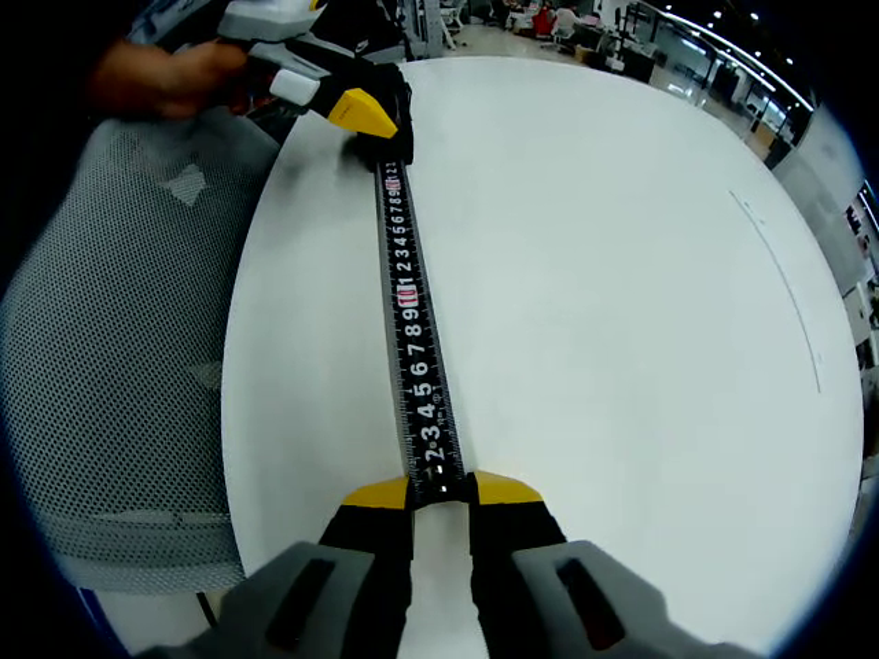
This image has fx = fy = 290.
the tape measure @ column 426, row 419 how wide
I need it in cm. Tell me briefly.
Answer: The true width of the tape measure @ column 426, row 419 is 2.3 cm.
